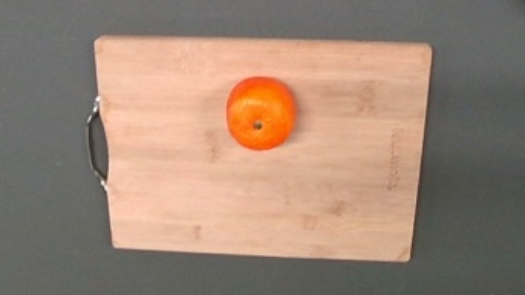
Which of the wooden cutting board located at [260, 202] or the orange located at [260, 113] would be the wrong answer to 'which is smaller in real life?'
A) the wooden cutting board B) the orange
Answer: A
Would recording the width of the orange located at [260, 113] in place of the width of the wooden cutting board located at [260, 202] overestimate or underestimate the true width of the wooden cutting board located at [260, 202]?
A) overestimate B) underestimate
Answer: B
